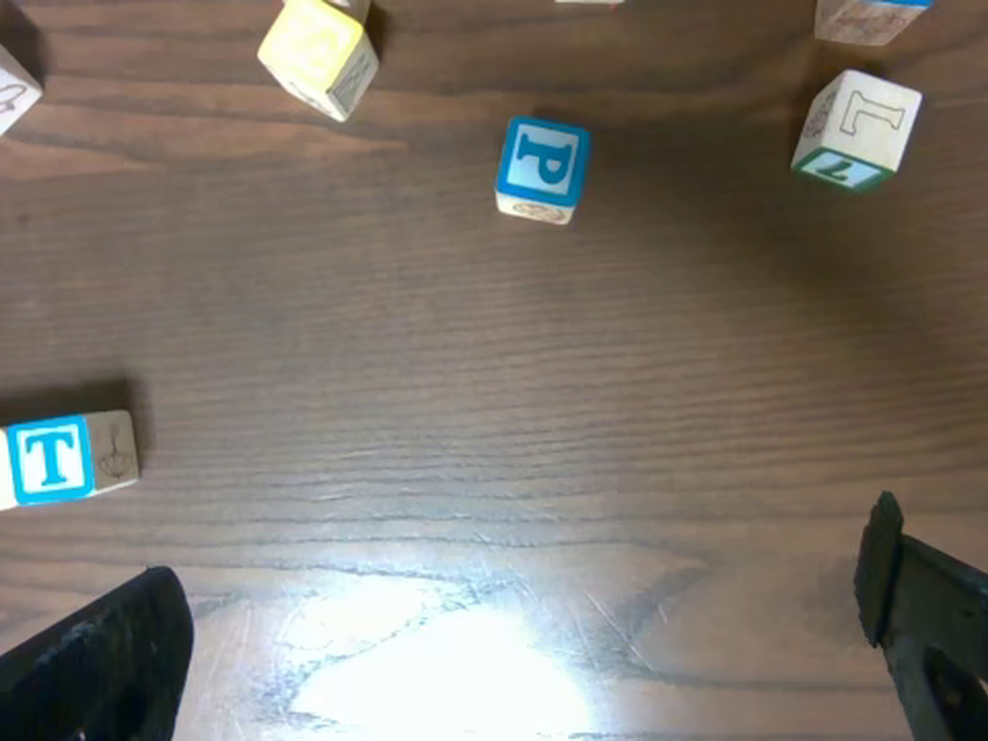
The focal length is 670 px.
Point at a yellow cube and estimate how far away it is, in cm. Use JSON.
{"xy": [315, 52], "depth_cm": 24.5}
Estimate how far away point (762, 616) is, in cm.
27.3
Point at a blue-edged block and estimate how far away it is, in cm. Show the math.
Location: (50, 443)
Edge pixels: (46, 421), (58, 501)
Apparent span = √((58 − 46)² + (501 − 421)²) = 81 px
Real span ≈ 3.0 cm
Distance = focal length × real span / apparent span = 670 × 3.0 / 81 = 24.8 cm
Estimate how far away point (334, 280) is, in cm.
27.5
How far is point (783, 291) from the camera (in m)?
0.274
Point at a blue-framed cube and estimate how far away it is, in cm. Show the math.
Location: (548, 147)
Edge pixels: (500, 162), (583, 178)
Apparent span = √((583 − 500)² + (178 − 162)²) = 85 px
Real span ≈ 3.1 cm
Distance = focal length × real span / apparent span = 670 × 3.1 / 85 = 24.4 cm
